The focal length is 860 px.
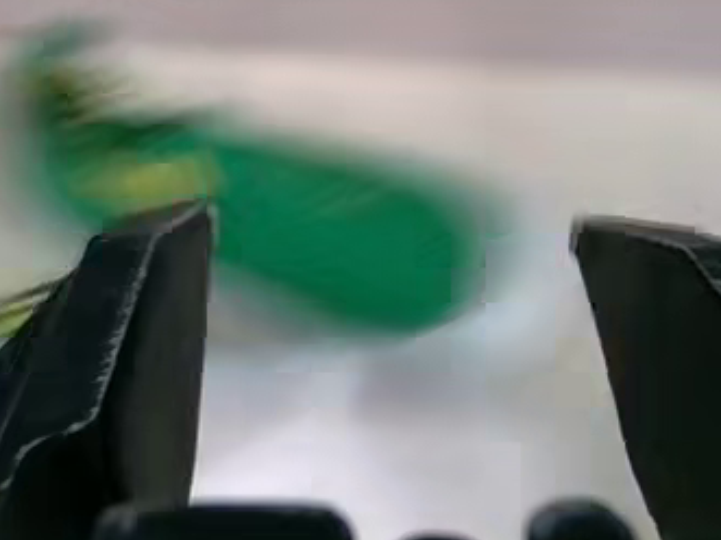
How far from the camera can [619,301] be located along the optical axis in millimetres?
98

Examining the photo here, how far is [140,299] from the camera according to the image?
0.07 metres

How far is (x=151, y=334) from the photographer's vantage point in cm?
7.4

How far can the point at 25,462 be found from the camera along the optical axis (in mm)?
62

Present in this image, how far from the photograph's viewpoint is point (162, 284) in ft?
0.26

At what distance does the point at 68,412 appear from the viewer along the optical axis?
64 mm

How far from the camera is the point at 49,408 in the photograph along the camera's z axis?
0.06 metres

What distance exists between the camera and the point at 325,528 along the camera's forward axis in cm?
5.9
